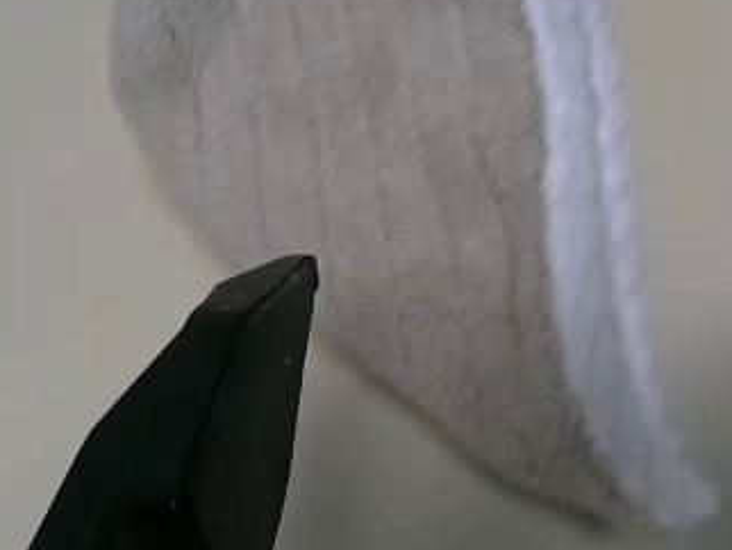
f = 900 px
How far is it from the spot at pixel (237, 19) over to the spot at pixel (373, 392)? Answer in inches. Roughly is fine. Number only. -> 3
In this picture, how far from the camera is the spot at pixel (164, 237)? Answer in inches. Roughly is fine. Number only. -> 9
whether the spot at pixel (237, 19) is farther from the viewer than the spot at pixel (194, 287) -> No
what is distance of the spot at pixel (373, 392) to the camera
Answer in inches. Roughly is fine. Number only. -> 7
